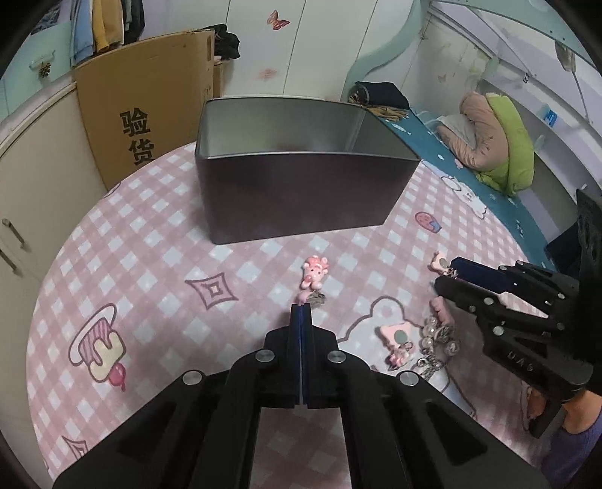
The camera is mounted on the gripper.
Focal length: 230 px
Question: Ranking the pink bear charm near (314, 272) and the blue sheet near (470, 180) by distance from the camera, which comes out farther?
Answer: blue sheet

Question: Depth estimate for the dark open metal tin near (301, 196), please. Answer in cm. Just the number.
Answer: 13.7

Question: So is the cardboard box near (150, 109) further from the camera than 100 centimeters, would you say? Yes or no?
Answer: No

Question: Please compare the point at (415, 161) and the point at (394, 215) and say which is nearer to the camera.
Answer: point at (415, 161)

